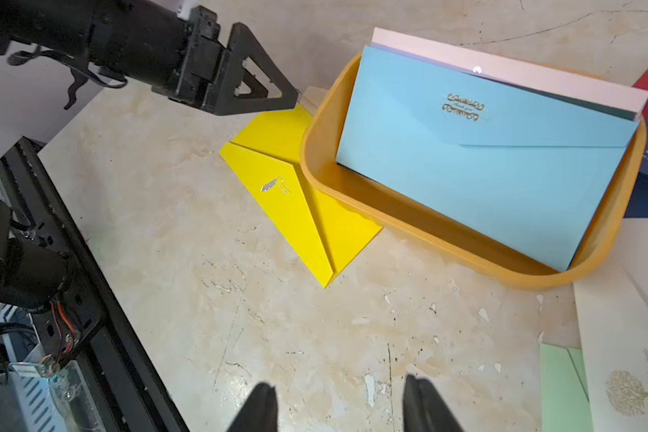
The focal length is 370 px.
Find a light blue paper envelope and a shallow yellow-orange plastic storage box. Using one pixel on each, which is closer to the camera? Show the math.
Light blue paper envelope: at (506, 157), depth ≈ 29.2 cm
Shallow yellow-orange plastic storage box: at (347, 180), depth ≈ 38.4 cm
Depths: 29.2 < 38.4
Closer to the camera: light blue paper envelope
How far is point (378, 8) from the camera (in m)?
0.491
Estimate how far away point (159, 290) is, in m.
0.407
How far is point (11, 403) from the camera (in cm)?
39.7
